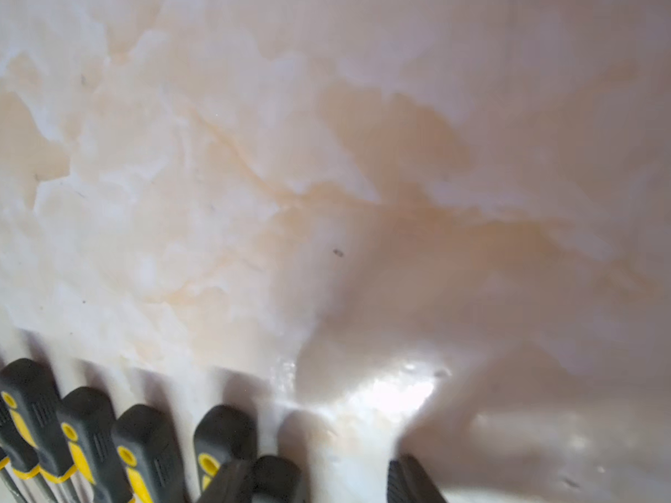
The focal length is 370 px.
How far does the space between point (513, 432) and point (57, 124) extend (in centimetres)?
13.8

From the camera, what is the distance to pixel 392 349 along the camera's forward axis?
86 millimetres

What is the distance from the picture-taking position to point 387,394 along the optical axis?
0.090 meters

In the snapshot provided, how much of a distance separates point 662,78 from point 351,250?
54 millimetres

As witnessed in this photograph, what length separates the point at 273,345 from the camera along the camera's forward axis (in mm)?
99

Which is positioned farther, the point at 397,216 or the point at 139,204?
the point at 139,204

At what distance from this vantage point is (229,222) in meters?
0.091

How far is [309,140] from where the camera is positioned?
3.05 inches

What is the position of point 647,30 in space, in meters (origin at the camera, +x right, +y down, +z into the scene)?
(0.043, -0.028, 0.056)

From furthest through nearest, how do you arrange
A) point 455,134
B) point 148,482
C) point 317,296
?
point 148,482 → point 317,296 → point 455,134

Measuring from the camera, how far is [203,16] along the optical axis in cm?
7.7

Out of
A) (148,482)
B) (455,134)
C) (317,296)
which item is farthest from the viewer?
(148,482)

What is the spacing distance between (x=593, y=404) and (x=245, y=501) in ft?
0.266

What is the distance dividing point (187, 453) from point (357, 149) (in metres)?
0.123

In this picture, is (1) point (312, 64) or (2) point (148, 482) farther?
(2) point (148, 482)

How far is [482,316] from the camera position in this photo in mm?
76

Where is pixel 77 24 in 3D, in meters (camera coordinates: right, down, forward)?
(-0.062, -0.051, 0.089)

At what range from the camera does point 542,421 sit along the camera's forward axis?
7.8 cm

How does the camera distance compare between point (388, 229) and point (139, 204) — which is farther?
point (139, 204)

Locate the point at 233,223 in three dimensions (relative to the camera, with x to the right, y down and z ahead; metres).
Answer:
(-0.025, -0.006, 0.091)

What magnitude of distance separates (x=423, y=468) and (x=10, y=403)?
0.539 feet

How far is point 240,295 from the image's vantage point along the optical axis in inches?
3.83
